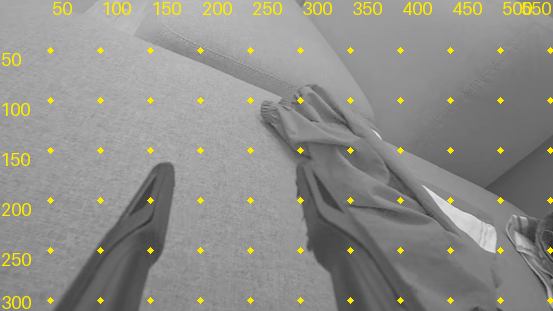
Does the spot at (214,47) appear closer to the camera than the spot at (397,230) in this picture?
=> No
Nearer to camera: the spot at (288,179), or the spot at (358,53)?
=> spot at (288,179)
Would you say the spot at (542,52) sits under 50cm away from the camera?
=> No
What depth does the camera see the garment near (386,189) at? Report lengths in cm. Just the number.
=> 29.5
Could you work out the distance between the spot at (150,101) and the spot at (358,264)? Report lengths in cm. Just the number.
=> 25.5
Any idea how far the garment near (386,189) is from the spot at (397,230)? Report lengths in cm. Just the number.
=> 4.1
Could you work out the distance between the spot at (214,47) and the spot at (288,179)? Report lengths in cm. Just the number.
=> 38.0
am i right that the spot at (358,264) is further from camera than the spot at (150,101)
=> No
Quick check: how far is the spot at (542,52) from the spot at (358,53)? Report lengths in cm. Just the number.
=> 46.1
